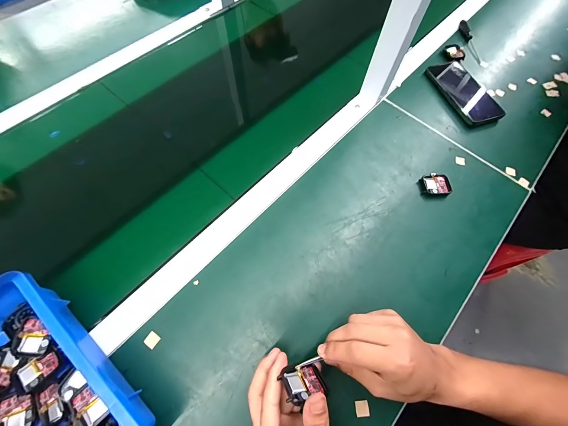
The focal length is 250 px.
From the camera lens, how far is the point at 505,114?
468mm

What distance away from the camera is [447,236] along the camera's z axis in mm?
381

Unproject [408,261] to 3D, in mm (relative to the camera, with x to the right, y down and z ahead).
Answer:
(186, 72, 365)

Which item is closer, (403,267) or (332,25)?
(403,267)

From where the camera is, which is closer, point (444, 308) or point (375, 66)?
point (444, 308)

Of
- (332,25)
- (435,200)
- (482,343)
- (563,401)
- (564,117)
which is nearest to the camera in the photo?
(563,401)

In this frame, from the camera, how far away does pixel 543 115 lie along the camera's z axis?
48.8cm

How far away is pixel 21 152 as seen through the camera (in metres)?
0.973

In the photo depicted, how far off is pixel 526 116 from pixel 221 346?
0.693 metres

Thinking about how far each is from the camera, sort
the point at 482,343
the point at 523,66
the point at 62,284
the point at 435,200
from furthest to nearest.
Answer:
the point at 482,343
the point at 523,66
the point at 435,200
the point at 62,284

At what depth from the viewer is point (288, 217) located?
37.9cm

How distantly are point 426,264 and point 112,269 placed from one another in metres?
0.459

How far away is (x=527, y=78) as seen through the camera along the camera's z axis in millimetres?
526

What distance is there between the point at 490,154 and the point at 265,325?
0.481 m

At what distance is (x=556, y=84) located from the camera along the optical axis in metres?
0.522

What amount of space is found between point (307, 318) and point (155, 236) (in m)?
0.261

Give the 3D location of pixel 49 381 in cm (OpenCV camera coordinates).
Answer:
(-26.4, 18.9, 27.6)

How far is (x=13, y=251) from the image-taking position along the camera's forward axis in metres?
1.038

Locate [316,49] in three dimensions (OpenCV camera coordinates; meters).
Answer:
(0.211, -1.068, 1.604)

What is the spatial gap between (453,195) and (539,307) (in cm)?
115.2

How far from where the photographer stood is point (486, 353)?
0.974 m

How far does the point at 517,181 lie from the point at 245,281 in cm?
48.8

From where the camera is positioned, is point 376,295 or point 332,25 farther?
point 332,25
